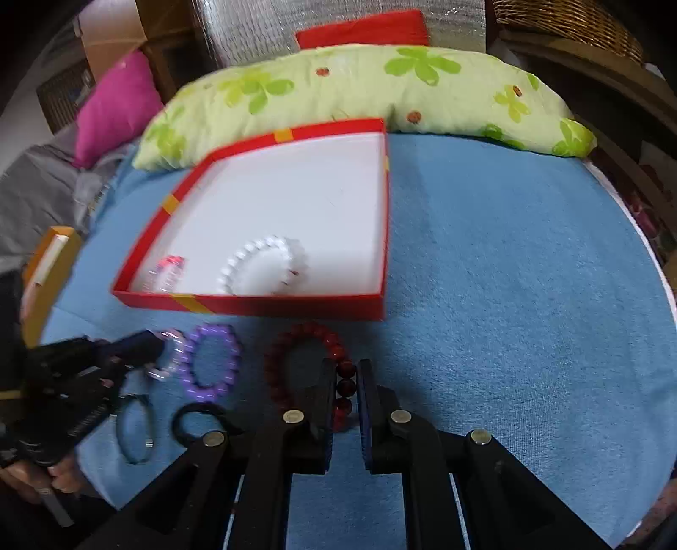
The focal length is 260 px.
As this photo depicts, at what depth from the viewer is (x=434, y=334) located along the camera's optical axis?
152 mm

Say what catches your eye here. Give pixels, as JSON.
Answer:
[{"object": "dark red bracelet", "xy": [292, 360]}, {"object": "orange box", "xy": [47, 271]}]

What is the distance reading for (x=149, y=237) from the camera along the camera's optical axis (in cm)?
24.0

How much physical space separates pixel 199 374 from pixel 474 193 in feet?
0.936

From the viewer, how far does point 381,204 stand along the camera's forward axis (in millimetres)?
215

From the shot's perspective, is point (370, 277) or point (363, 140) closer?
point (370, 277)

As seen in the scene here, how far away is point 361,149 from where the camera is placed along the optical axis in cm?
27.4

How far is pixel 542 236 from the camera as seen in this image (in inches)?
7.12

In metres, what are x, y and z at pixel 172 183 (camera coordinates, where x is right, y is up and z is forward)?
(-0.310, 0.208, 0.365)

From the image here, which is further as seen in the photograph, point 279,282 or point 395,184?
point 395,184

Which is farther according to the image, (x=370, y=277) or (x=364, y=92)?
(x=364, y=92)

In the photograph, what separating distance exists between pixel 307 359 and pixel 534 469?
15.8 cm

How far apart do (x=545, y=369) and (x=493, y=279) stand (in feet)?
0.247

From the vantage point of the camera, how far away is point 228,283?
193mm

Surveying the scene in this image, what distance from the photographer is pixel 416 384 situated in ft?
0.450

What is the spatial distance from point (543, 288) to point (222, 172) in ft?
1.320

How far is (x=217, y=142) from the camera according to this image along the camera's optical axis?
12.65 inches

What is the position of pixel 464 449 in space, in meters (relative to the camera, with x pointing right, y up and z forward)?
(0.035, -0.044, 0.060)
